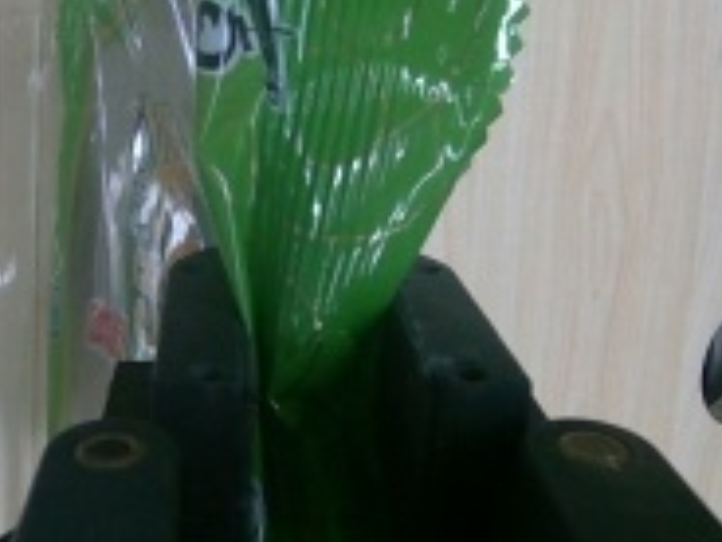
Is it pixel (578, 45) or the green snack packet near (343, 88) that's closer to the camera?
the green snack packet near (343, 88)
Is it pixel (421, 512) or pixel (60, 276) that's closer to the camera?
pixel (421, 512)
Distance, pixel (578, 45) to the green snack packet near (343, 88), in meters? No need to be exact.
0.22m
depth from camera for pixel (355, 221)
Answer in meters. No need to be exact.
0.08m
